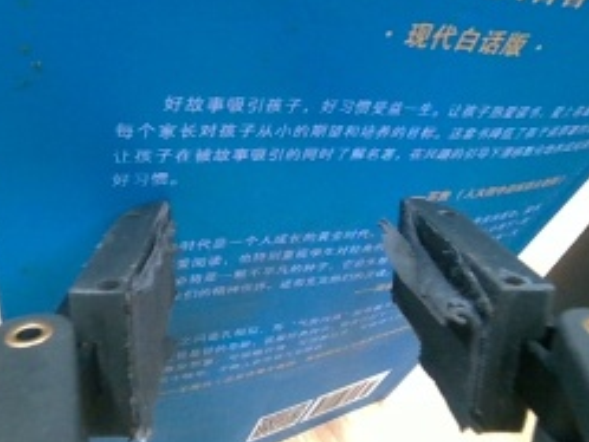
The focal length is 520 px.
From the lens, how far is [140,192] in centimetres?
10.1

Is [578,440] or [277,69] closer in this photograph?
[578,440]

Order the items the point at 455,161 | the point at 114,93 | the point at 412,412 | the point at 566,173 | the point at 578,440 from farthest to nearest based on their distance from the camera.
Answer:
the point at 412,412 → the point at 566,173 → the point at 455,161 → the point at 114,93 → the point at 578,440

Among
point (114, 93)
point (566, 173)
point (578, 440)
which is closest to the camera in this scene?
point (578, 440)

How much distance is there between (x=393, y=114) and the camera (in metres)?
0.117

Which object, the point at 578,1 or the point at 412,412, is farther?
the point at 412,412

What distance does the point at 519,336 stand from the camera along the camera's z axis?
7.5cm

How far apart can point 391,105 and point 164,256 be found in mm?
62

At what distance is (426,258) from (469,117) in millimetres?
51

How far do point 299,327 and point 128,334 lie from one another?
10.6cm

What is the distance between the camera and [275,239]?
132 millimetres

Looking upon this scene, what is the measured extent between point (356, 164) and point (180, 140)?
0.146ft

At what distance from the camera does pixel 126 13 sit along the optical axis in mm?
79

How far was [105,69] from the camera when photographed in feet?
0.272

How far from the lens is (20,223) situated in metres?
0.092

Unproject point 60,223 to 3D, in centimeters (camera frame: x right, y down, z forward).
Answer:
(-4.6, 0.1, 9.6)

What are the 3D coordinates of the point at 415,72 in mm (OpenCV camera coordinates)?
(25, -32, 111)

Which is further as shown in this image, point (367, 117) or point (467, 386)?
point (367, 117)

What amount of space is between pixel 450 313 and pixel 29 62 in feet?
0.252

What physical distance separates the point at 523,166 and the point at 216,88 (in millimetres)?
99

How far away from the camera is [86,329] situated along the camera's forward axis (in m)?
0.067

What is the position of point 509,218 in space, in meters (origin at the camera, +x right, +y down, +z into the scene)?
(0.068, -0.001, 0.172)

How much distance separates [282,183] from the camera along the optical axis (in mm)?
119
